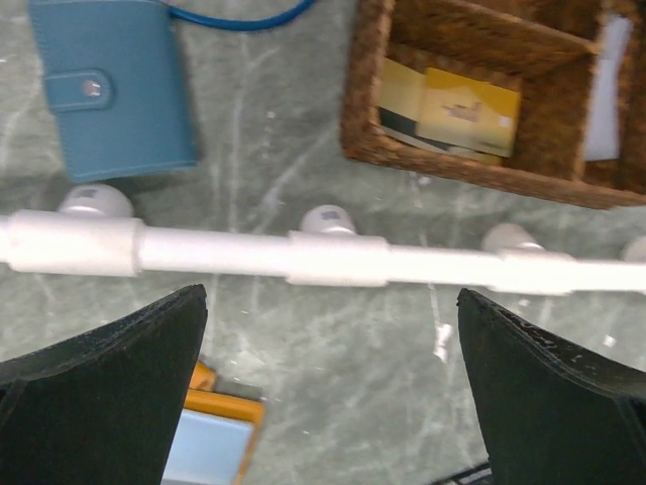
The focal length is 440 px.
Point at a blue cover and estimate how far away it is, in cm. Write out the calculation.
Pixel: (107, 42)
Opposite edges: (46, 94), (182, 70)
Size in the image = √((182 − 46)² + (94 − 70)²) = 138 px
Real size ≈ 7.8 cm
Depth = focal length × real size / size in the image = 440 × 7.8 / 138 = 24.9 cm
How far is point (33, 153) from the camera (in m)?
0.276
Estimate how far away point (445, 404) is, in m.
0.371
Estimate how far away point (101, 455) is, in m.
0.087
